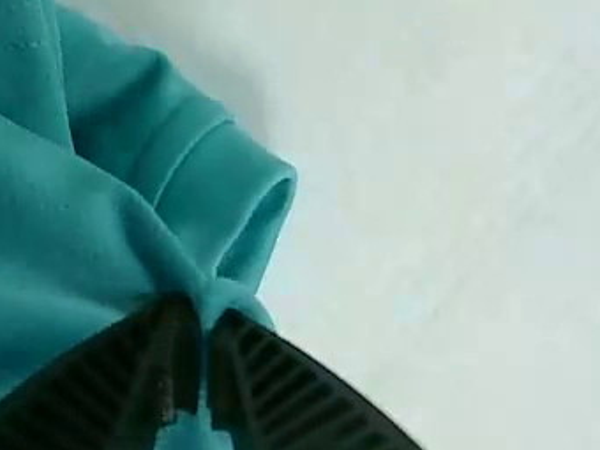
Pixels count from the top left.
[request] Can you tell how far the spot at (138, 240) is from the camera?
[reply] I'd estimate 0.137m.
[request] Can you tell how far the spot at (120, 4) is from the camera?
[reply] I'd estimate 0.170m.
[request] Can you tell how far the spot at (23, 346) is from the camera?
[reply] I'd estimate 0.136m.
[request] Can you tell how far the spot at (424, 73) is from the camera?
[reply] I'd estimate 0.189m.
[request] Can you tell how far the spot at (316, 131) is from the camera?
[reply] I'd estimate 0.187m.
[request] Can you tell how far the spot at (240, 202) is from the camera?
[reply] I'd estimate 0.149m.
